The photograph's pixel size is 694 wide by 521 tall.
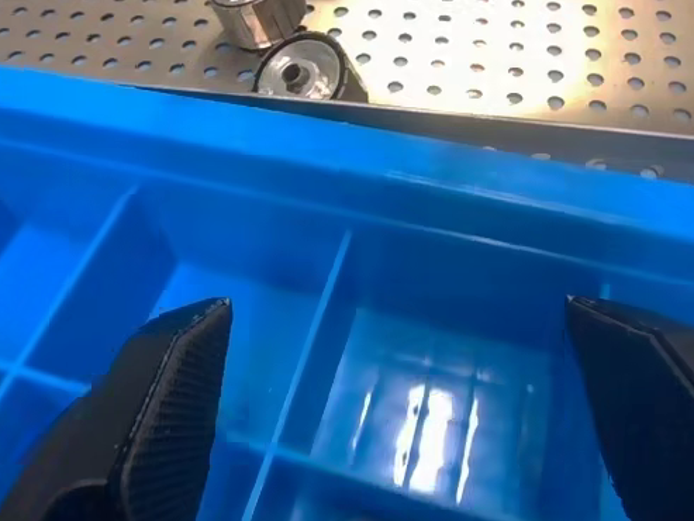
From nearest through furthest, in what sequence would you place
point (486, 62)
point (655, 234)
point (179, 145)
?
point (655, 234), point (179, 145), point (486, 62)

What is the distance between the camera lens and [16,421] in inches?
4.75

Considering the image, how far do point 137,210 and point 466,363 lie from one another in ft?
0.325

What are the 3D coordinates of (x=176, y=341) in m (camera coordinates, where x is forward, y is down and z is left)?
(0.078, 0.012, 0.024)

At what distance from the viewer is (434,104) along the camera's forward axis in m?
0.227

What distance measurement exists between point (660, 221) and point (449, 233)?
4.0cm

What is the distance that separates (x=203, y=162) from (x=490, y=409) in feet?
0.319

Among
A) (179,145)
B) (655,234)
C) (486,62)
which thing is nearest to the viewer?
(655,234)

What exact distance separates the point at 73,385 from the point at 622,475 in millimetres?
106

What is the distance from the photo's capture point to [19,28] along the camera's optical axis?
0.907 ft

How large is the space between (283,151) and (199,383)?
0.056 meters

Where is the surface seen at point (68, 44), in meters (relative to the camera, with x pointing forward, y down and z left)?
(0.267, -0.105, 0.135)

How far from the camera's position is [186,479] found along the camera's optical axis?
0.075 m

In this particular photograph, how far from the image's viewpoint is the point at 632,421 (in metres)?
0.079

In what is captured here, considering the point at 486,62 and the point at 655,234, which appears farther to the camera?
the point at 486,62

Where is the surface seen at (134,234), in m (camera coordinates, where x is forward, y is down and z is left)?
(0.148, -0.007, 0.057)

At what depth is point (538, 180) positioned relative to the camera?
10.9cm

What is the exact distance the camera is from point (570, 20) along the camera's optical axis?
0.248m

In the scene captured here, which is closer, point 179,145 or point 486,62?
point 179,145

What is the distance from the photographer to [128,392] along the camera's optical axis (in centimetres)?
6.8

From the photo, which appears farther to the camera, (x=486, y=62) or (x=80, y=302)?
(x=486, y=62)

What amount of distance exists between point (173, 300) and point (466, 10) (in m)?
0.187

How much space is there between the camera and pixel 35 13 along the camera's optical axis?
0.923 feet
